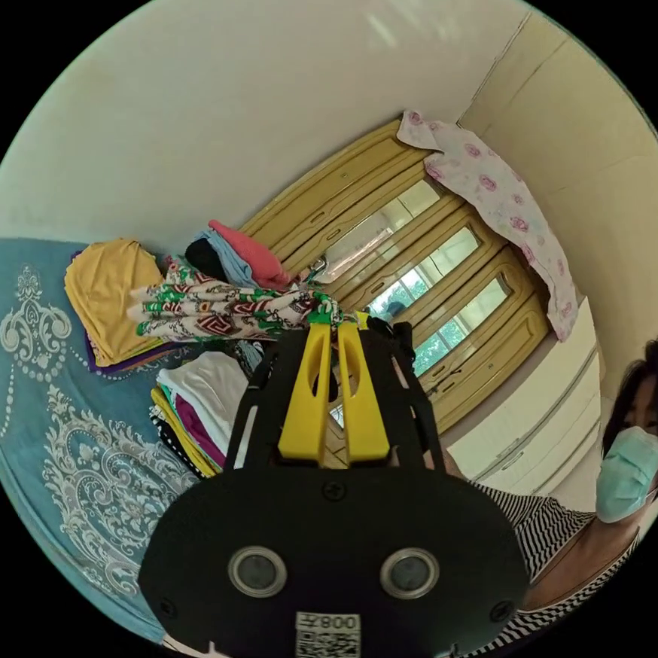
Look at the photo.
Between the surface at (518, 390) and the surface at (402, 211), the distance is 6.3 ft.
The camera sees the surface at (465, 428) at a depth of 5.2 ft.
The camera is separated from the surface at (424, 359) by 5.1 ft.
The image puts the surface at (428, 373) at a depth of 5.0 ft.
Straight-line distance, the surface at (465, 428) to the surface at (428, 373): 2.4 ft.
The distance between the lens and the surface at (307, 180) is 4.5 ft.
